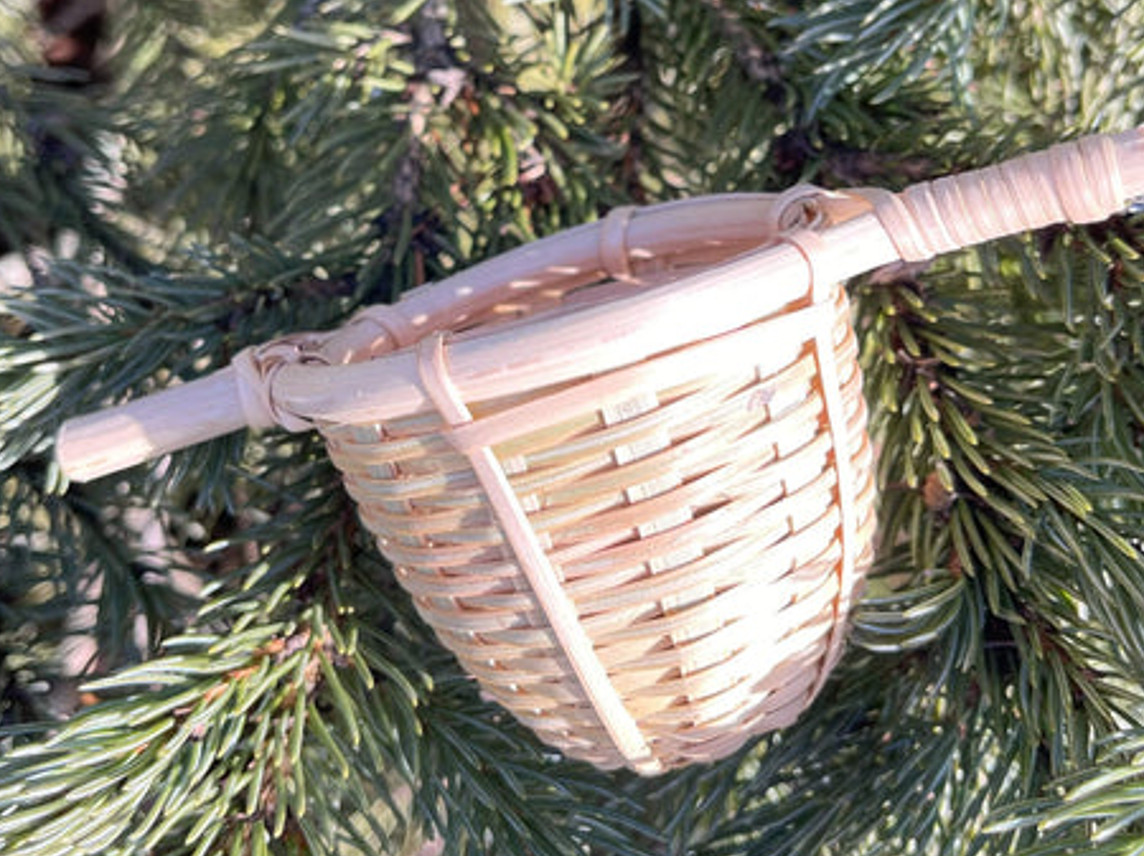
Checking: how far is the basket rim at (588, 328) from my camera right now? Roughly 27 cm.
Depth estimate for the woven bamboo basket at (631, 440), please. Its depth is about 28 cm.
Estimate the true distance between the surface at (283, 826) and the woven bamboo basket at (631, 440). About 7 cm.
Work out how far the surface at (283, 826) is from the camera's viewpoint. 29 cm or so.
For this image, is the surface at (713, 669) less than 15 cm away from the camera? no
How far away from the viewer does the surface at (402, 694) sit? I'd estimate 31 cm.
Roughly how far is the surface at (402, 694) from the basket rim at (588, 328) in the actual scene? I get 7 cm.
